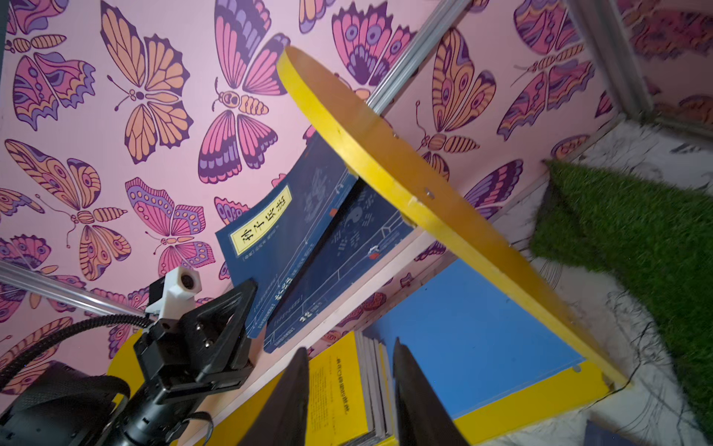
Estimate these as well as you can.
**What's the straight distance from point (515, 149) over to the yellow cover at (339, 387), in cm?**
57.6

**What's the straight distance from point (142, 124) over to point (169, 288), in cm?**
38.2

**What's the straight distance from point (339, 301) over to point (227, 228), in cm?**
19.0

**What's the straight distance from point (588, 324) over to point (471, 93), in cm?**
41.3

